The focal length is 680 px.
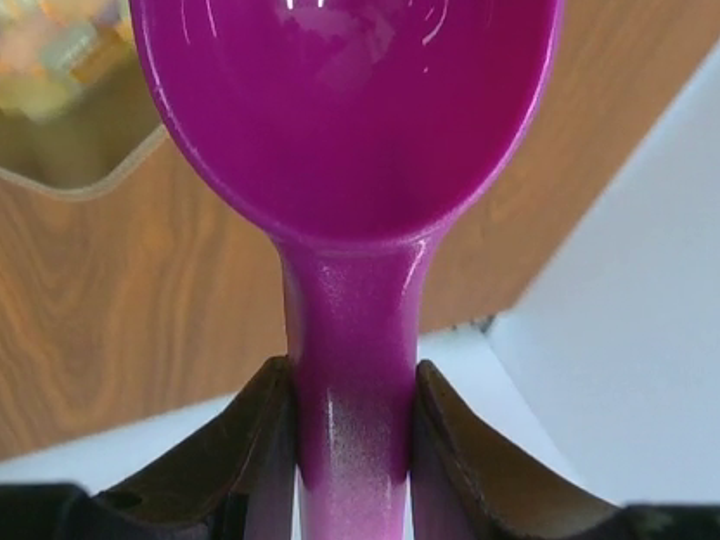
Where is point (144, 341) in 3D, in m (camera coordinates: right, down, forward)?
(-0.165, 0.055, 0.519)

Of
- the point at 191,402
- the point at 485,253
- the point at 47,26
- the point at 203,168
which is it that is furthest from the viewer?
the point at 485,253

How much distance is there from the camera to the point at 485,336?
2.961 ft

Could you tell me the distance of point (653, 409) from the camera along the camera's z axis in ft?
2.283

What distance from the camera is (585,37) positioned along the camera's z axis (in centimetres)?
48.0

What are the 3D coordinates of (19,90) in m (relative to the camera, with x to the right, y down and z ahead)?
(-0.150, -0.079, 0.301)

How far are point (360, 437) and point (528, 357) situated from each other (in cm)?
75.5

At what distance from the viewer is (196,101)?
3.67 inches

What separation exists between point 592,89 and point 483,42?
48.2 cm

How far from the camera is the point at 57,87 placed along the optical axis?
0.310m

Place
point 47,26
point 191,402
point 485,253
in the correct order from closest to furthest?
point 47,26
point 191,402
point 485,253

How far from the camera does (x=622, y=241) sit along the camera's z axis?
2.286 feet

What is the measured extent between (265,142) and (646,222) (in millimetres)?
643

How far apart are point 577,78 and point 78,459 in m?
0.542

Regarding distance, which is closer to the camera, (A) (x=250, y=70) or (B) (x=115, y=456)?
(A) (x=250, y=70)

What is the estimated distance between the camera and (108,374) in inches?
20.90

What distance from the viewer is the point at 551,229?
2.343 ft

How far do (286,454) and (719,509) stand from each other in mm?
76

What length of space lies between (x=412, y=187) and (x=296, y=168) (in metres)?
0.017

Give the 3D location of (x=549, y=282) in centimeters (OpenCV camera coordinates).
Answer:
(22.0, 1.5, 79.3)

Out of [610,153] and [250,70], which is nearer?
[250,70]

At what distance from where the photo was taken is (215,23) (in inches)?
3.62

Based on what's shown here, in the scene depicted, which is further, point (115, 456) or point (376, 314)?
point (115, 456)
